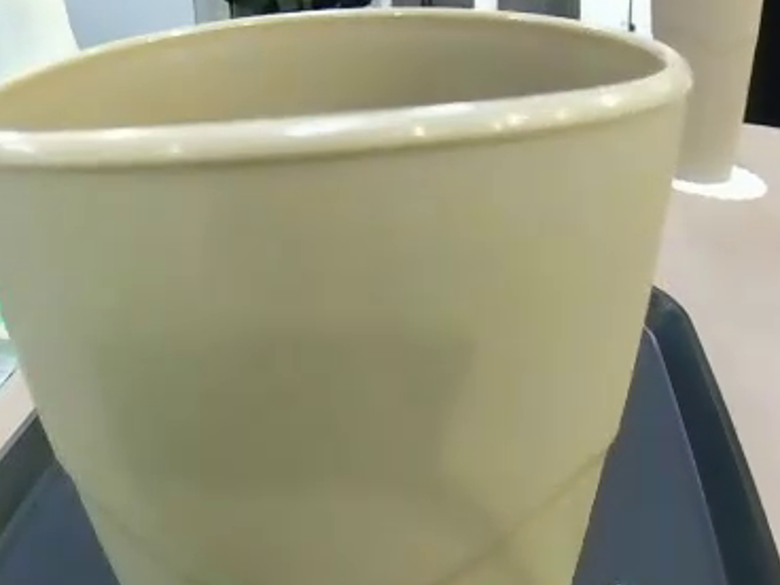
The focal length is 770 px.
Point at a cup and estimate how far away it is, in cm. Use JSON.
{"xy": [318, 266], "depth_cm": 5.3}
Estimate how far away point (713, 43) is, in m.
0.456
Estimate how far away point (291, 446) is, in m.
0.063
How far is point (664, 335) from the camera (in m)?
0.327
